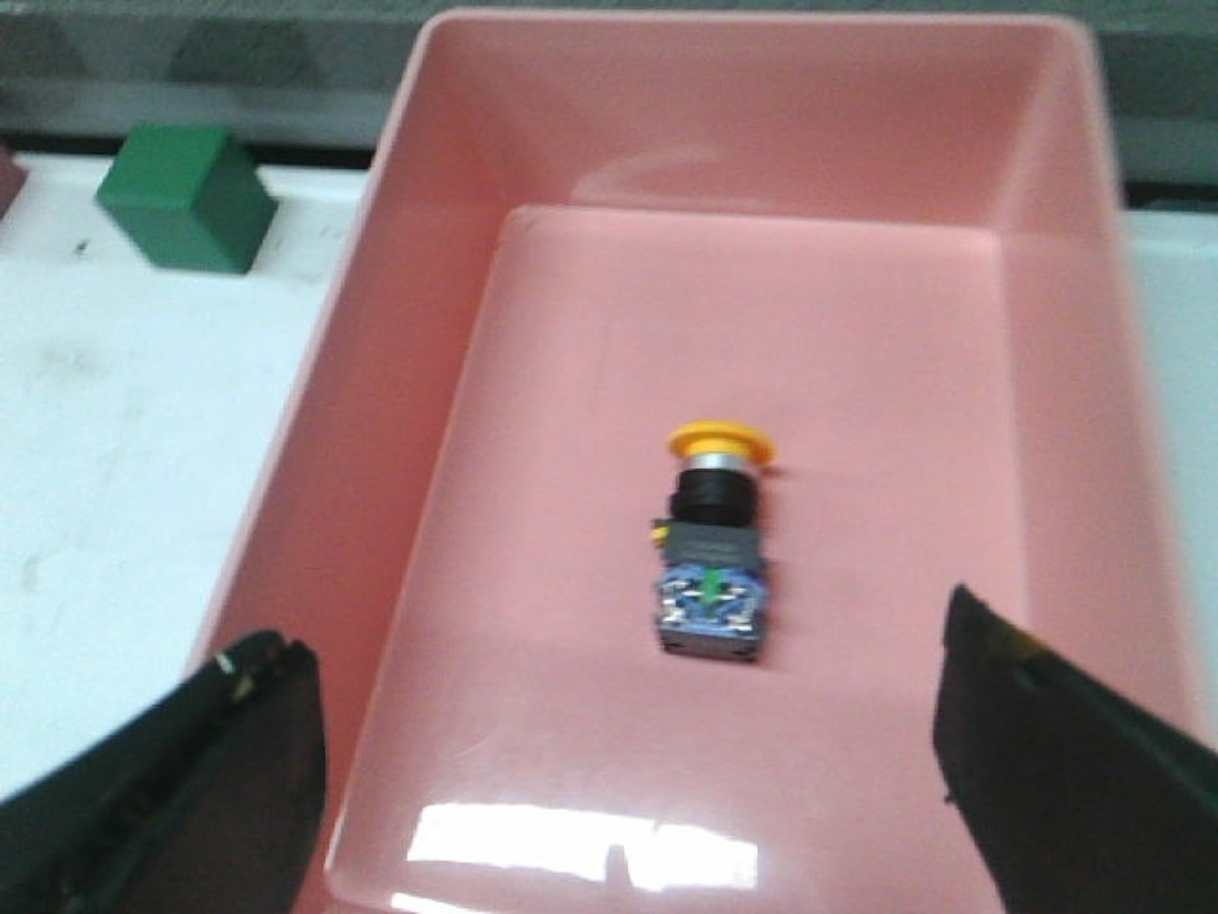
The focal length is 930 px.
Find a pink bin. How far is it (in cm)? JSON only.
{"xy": [830, 233], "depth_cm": 41.2}
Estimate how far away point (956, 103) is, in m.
0.35
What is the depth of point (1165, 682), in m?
0.22
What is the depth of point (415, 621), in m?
0.34
